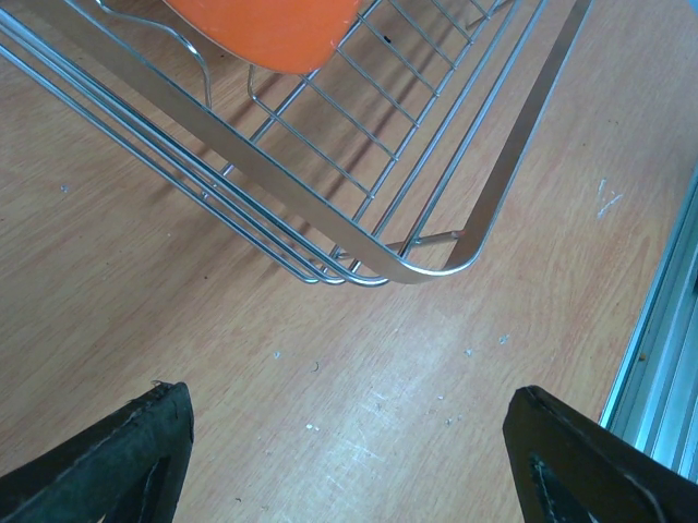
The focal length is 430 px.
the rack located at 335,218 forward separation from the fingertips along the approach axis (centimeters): 3.6
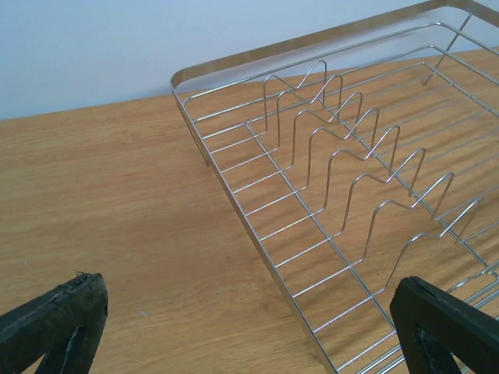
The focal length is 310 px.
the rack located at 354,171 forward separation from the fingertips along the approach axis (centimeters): 26.7
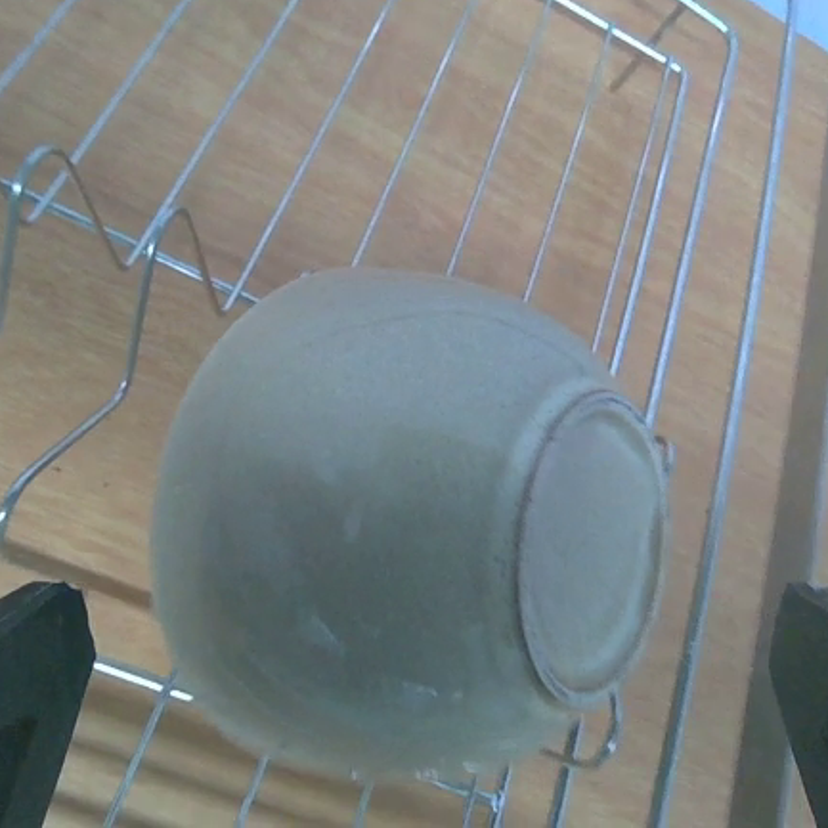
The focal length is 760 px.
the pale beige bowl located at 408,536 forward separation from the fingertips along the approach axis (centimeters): 2.7
